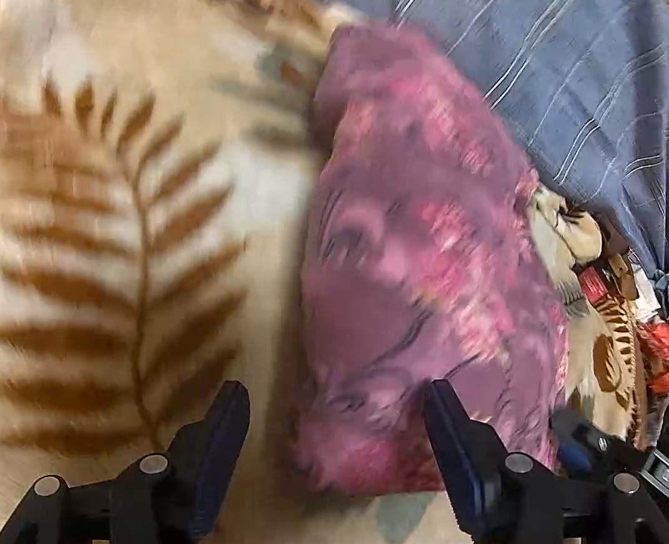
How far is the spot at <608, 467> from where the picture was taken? 0.16 m
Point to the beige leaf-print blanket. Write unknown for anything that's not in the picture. <91, 228>
